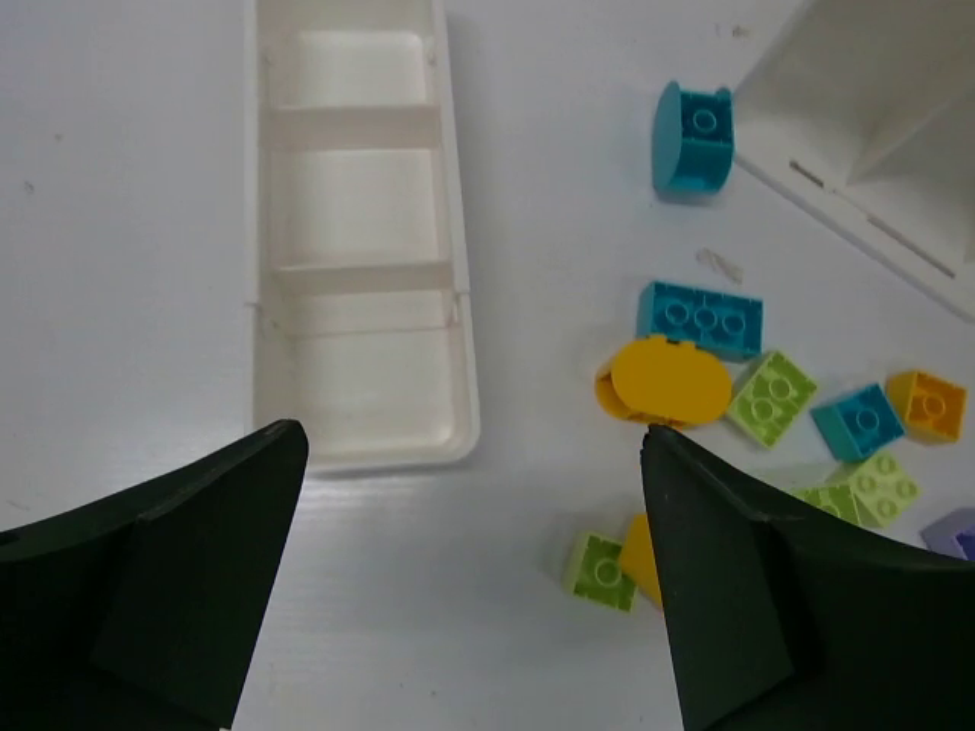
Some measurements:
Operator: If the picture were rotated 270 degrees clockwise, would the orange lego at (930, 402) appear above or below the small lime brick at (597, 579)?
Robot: Above
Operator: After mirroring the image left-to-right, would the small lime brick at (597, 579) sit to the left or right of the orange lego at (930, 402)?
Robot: Right
